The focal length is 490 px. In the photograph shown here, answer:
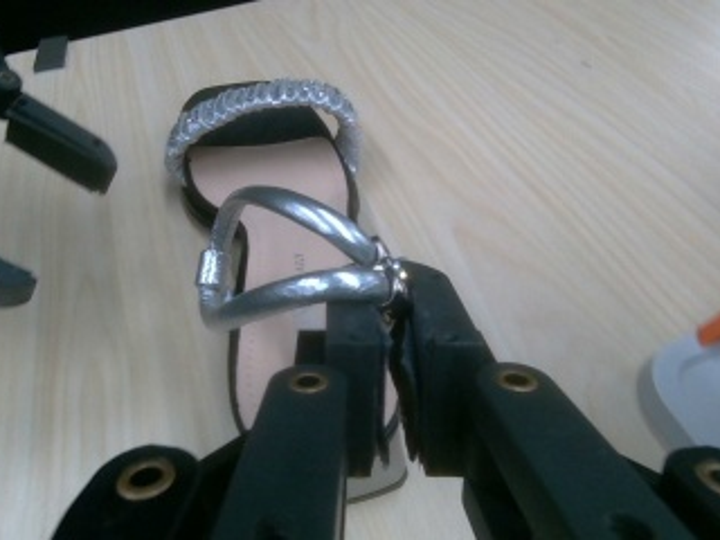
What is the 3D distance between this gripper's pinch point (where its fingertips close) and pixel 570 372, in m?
0.122

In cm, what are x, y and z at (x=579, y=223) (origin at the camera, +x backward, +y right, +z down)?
(-24.3, 10.6, -2.2)

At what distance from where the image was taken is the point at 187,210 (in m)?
0.251

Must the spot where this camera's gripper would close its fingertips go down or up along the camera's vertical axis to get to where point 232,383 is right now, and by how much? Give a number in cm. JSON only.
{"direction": "down", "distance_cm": 3.7}

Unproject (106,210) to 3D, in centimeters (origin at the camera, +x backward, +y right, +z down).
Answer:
(-25.2, -13.4, -3.2)

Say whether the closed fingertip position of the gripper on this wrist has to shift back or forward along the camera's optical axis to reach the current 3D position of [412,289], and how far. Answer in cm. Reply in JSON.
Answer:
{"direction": "back", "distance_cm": 2.0}

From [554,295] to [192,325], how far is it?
0.160 m

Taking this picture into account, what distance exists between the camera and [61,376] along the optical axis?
0.649 feet

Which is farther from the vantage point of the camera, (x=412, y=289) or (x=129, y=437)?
(x=129, y=437)

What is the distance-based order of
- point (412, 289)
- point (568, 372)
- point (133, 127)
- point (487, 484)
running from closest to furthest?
point (487, 484)
point (412, 289)
point (568, 372)
point (133, 127)

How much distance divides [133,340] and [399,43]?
262 millimetres

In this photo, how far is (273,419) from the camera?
63mm

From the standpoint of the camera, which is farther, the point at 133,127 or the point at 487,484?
the point at 133,127

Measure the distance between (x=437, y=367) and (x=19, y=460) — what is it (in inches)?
7.20

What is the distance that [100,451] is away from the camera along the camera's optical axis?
18.1 centimetres

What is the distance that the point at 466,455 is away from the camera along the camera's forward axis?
76 mm

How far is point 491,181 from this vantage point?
260mm

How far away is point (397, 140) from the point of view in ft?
0.920

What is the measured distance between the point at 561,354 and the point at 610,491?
161 mm

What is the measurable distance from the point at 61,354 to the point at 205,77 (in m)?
0.204

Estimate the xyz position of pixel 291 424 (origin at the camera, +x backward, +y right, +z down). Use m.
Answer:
(-0.062, -0.009, 0.020)

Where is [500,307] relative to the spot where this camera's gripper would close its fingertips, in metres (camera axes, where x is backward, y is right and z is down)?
(-0.103, 0.057, 0.010)

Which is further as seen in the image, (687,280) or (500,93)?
(500,93)

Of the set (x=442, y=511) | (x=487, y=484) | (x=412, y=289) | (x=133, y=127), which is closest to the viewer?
(x=487, y=484)

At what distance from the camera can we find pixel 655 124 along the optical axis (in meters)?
0.286

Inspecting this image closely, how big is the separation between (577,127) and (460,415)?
0.257 metres

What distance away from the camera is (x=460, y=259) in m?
0.231
